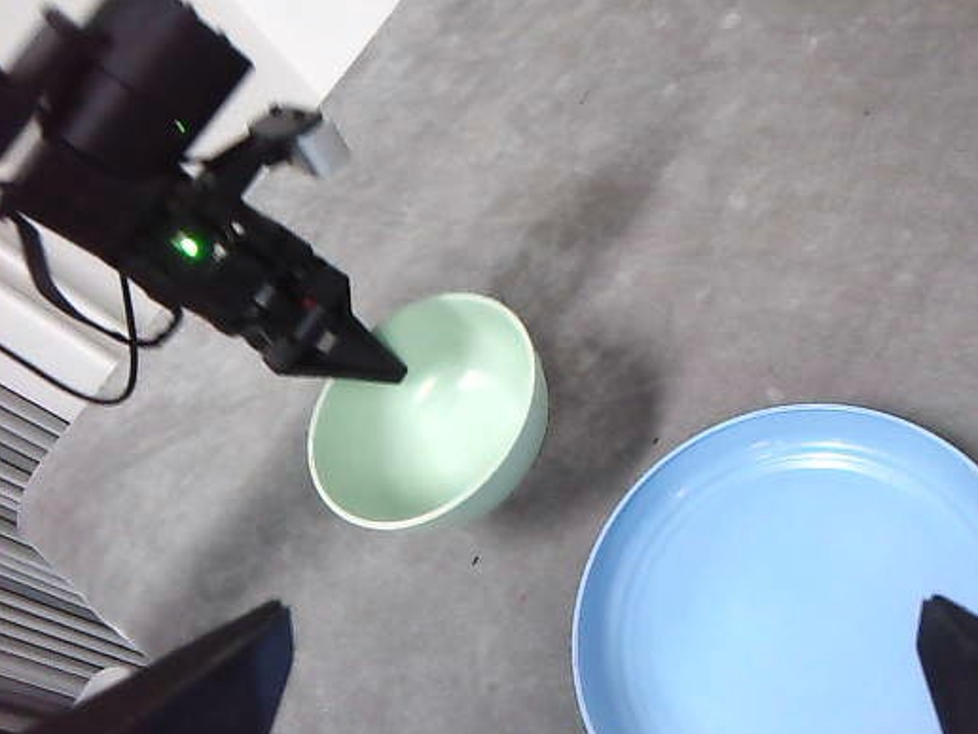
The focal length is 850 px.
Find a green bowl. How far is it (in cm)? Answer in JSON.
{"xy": [427, 450], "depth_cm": 48.2}
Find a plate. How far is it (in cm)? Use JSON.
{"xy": [755, 702], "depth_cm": 36.4}
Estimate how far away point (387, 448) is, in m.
0.48
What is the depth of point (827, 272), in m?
0.47
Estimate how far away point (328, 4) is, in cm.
84.8
